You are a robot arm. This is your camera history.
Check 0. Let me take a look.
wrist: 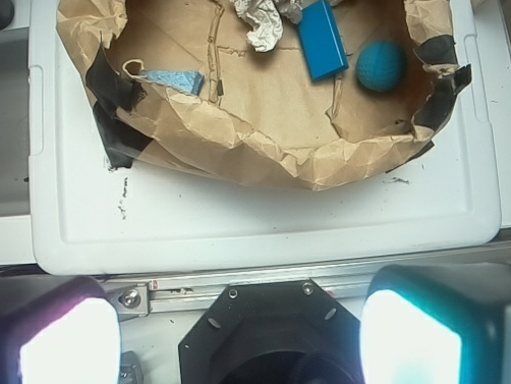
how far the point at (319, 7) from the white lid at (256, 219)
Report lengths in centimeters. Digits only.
19.0

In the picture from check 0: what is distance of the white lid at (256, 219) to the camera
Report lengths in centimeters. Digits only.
29.3

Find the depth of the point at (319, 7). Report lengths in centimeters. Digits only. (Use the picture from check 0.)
28.1

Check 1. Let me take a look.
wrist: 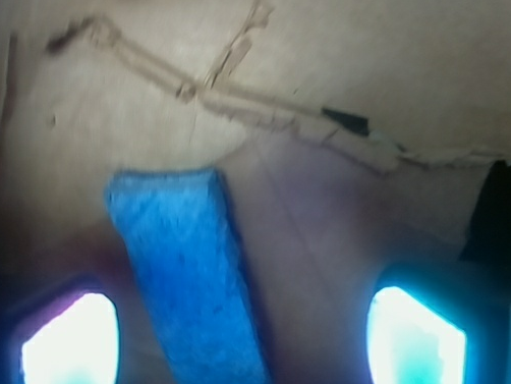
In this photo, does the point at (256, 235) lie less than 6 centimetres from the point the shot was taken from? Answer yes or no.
no

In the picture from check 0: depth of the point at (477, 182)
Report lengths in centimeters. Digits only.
30.4

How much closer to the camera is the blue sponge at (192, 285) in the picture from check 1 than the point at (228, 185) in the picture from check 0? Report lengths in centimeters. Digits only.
20.5

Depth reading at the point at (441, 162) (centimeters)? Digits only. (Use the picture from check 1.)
9.7

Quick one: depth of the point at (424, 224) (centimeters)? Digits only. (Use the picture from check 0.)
30.0

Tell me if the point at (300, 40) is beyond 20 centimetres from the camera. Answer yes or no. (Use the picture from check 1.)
no

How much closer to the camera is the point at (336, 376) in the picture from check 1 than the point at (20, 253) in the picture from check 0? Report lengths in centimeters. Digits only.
18.5

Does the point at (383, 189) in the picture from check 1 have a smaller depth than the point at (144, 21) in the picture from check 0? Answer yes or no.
yes

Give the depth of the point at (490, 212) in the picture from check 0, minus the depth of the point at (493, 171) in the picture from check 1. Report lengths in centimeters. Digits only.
20.7

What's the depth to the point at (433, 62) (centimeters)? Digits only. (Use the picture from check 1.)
9.3

